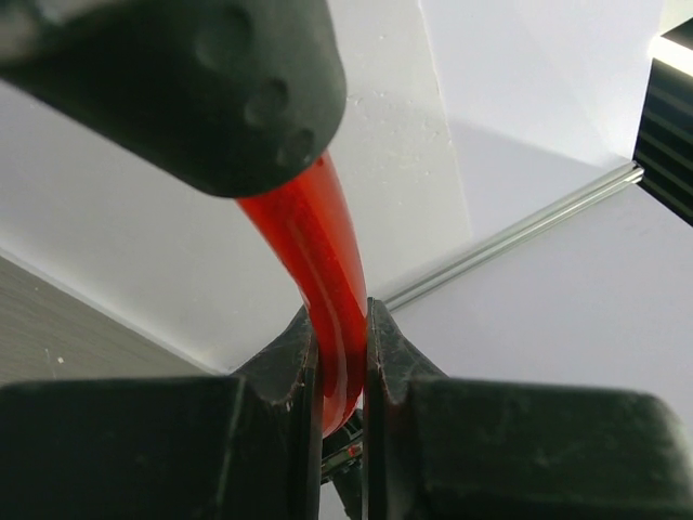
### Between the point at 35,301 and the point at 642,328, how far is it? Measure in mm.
About 898 mm.

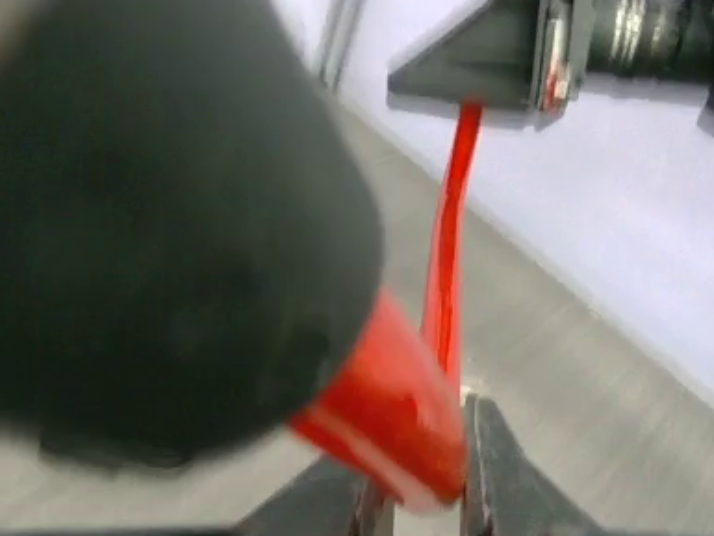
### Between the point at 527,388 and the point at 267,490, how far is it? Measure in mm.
About 253 mm.

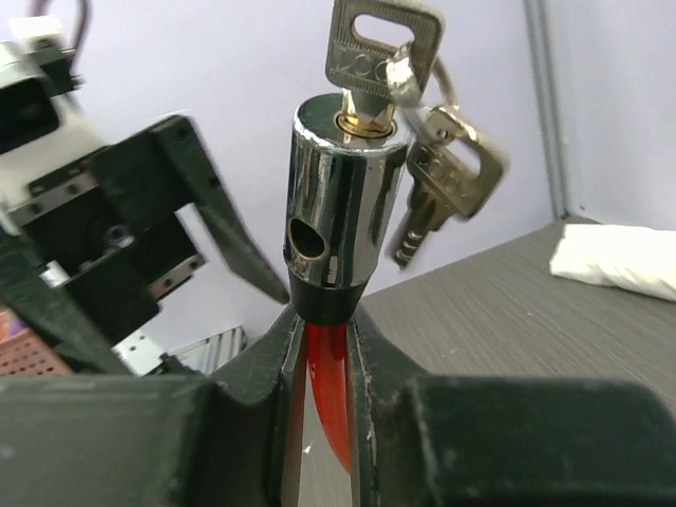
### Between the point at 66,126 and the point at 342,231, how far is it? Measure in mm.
About 192 mm.

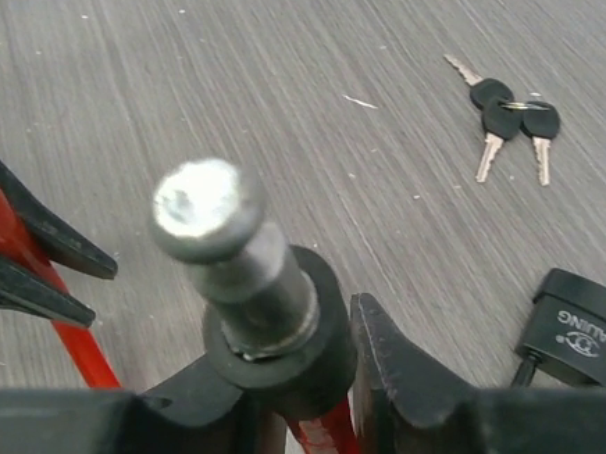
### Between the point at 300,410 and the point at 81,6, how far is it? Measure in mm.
About 430 mm.

